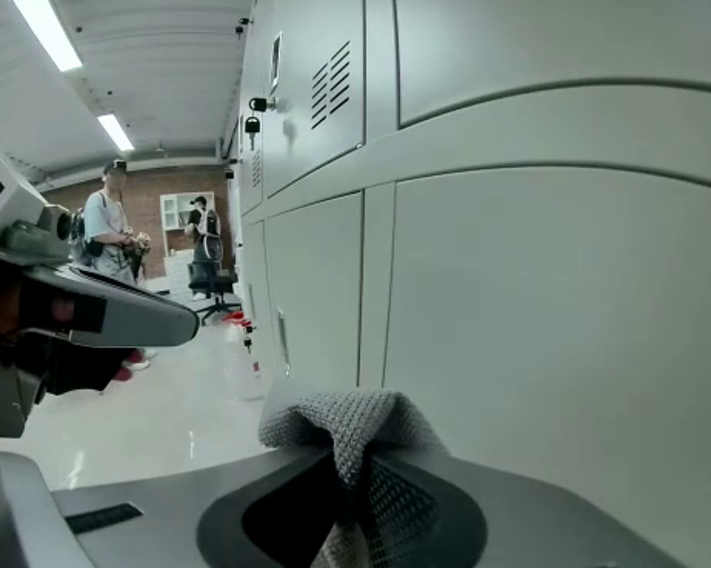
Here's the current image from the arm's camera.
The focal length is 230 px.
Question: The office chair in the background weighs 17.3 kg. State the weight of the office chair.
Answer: The office chair weighs 17.3 kg.

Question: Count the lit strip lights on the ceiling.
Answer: There are two lit strip lights on the ceiling.

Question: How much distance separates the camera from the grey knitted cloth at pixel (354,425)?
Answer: around 3.2in

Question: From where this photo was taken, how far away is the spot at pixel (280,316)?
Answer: around 14.3in

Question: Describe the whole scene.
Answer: A gripper holds a piece of grey textured fabric next to a row of pale metal lockers with keys in their locks. In the background, people stand in a room with a brick wall, a white cabinet, a dark office chair and a shiny light floor. Bright strip lights run along the ceiling.

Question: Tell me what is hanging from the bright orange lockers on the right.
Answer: The lockers are pale grey-green, not bright orange, and keys hang from their locks.

